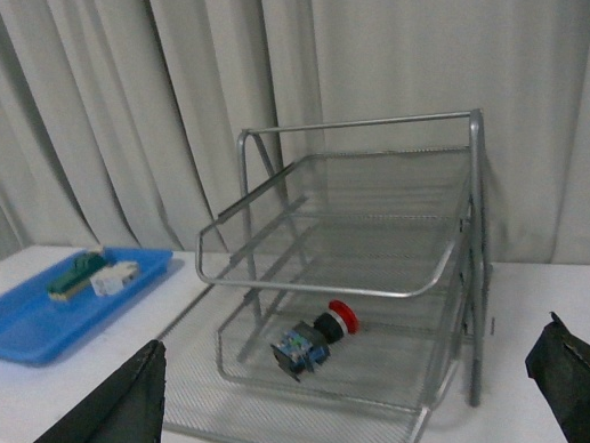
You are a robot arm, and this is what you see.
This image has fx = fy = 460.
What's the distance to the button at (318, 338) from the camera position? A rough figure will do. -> 51 cm
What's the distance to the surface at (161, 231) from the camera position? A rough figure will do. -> 90 cm
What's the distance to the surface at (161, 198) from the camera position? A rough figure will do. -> 87 cm
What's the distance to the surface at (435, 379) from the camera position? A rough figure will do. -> 35 cm
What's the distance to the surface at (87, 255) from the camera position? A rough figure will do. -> 90 cm
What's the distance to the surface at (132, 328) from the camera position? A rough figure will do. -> 70 cm
